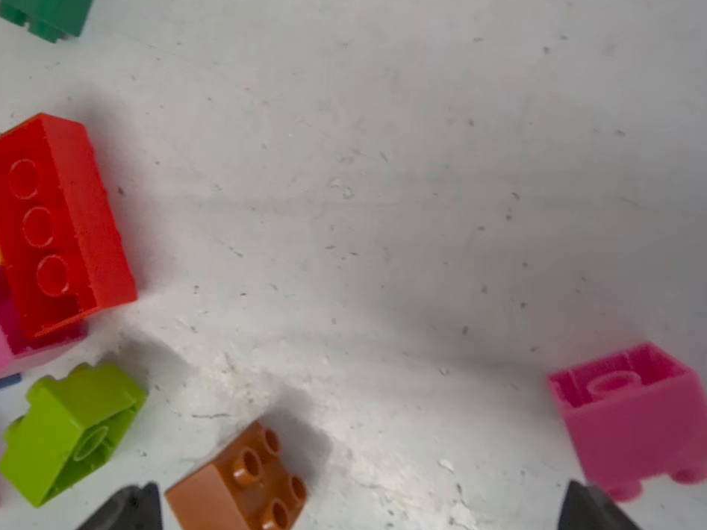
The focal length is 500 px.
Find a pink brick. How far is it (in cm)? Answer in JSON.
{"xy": [634, 407], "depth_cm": 11.7}
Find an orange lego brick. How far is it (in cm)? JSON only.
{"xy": [237, 503], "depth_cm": 14.0}
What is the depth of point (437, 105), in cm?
15.8
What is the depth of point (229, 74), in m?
0.174
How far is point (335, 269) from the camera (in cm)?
16.5
